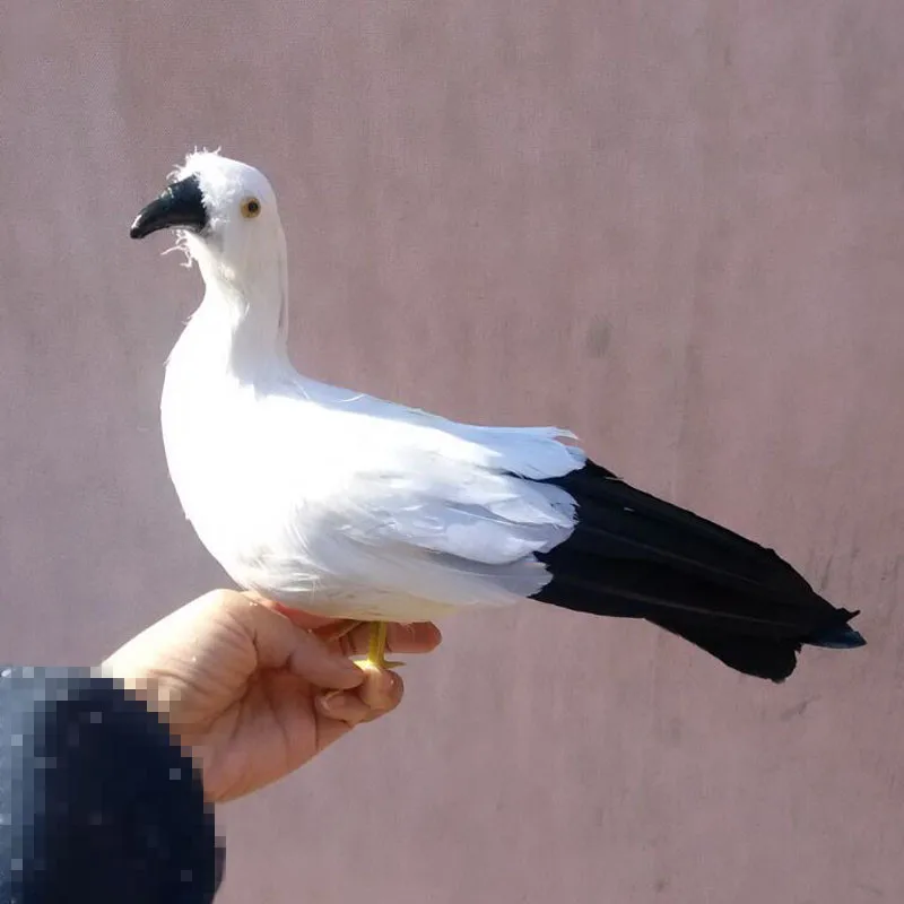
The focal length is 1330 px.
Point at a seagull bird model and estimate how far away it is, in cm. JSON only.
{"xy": [424, 479], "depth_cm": 45.5}
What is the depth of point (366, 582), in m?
0.454
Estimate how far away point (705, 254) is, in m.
0.617
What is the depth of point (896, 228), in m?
0.591
